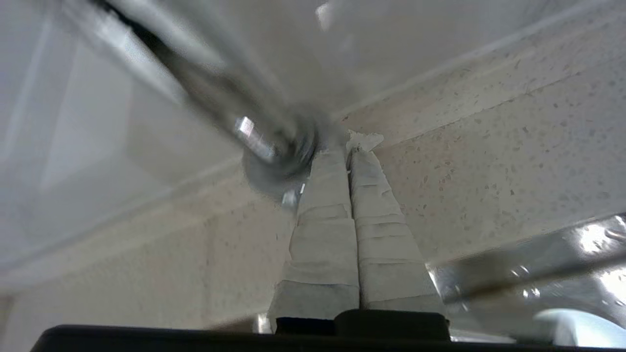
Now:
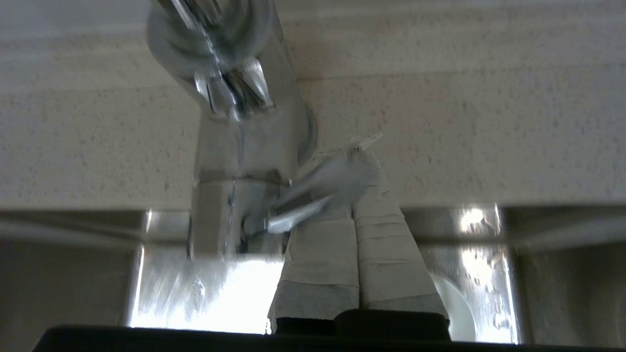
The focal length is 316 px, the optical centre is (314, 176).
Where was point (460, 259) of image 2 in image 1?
[600, 285]
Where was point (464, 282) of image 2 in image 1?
[619, 311]
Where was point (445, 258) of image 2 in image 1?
[580, 288]
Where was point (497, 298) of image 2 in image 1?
out of view
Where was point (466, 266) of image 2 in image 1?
[612, 292]
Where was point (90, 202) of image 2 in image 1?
[217, 318]
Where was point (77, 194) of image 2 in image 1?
[206, 314]
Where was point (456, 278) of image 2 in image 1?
[605, 310]
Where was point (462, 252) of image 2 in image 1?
[599, 276]
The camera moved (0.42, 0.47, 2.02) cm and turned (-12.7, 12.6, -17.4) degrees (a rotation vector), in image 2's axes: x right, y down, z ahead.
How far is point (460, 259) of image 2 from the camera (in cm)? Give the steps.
Same point in image 1: (600, 285)
Lens distortion: small
Without the rotation = (600, 285) rotated by (12.7, -12.6, 17.4) degrees = (455, 257)
Shift in x = 455 - 460 = -5 px, too small to triangulate
Estimated depth ≈ 37.6 cm
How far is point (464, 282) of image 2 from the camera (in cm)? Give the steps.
Same point in image 1: (619, 311)
Lens distortion: small
Without the rotation = (619, 311) rotated by (12.7, -12.6, 17.4) degrees = (459, 278)
Shift in x = 459 - 464 = -5 px, too small to triangulate
Estimated depth ≈ 36.9 cm
